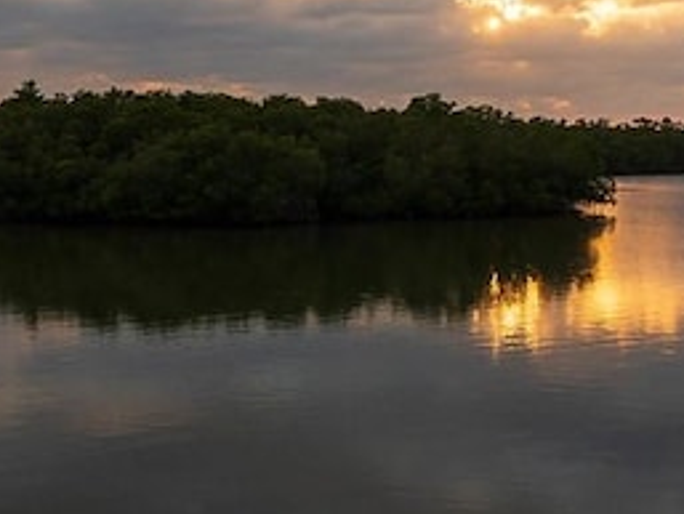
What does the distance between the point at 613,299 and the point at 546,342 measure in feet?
22.7

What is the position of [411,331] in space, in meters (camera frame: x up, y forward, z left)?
(-1.55, 27.53, -1.46)

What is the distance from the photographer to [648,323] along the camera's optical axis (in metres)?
27.8

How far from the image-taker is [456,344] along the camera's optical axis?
84.0 ft

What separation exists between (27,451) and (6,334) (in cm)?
1088

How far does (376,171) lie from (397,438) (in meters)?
48.0

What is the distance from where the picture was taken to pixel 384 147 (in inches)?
2633

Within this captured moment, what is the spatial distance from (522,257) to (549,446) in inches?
1094

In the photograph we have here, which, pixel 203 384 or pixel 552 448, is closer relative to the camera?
pixel 552 448

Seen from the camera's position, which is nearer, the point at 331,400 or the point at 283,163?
the point at 331,400

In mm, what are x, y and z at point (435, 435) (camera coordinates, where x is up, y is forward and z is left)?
(-2396, 17792, -1263)

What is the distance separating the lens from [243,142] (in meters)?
61.3

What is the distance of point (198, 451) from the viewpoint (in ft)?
56.3

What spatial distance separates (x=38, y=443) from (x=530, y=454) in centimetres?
659

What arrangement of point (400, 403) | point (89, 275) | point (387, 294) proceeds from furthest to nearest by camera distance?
point (89, 275), point (387, 294), point (400, 403)

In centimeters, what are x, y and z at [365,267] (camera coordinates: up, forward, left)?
(-32, 4107, -76)

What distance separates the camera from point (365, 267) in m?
41.1

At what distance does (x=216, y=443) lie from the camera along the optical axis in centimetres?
1757

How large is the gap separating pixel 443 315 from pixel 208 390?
9.77 meters

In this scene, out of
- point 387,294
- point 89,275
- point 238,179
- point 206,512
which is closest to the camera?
point 206,512

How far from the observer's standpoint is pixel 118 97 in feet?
251

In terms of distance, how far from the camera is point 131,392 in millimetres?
21210

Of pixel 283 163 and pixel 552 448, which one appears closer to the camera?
pixel 552 448
